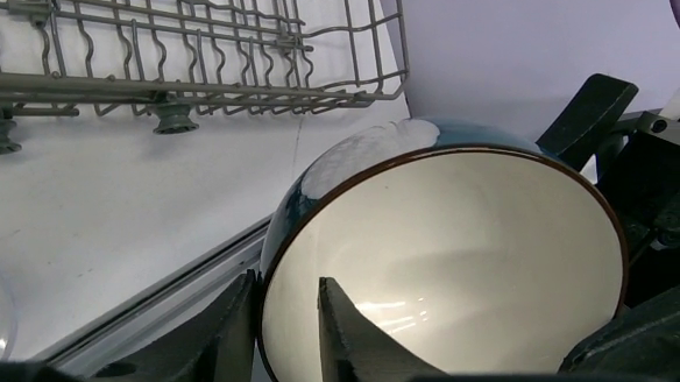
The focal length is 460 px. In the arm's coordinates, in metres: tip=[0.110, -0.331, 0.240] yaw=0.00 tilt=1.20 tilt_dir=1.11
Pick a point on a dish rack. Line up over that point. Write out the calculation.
Dish rack: pixel (189, 51)
Going straight down, the gripper lands at: (38, 278)
Gap right in the image ≈ 0.099 m
Gap up in the image ≈ 0.193 m
Image right, in the arm's axes = (cos(yaw), sin(yaw)) = (cos(0.00), sin(0.00)) = (1.000, 0.000)
Image up, in the arm's axes = (-sin(yaw), cos(yaw)) = (0.000, 1.000)
Move = gap right × image right + gap up × image up = 0.099 × (1.000, 0.000) + 0.193 × (0.000, 1.000) = (0.099, 0.193) m
Target = tip + move = (0.110, -0.331) + (0.099, 0.193) = (0.209, -0.138) m
Length of the move = √(0.099² + 0.193²) = 0.217 m
Lined up before moving (within 0.02 m)? 0.217 ≥ 0.02, so no
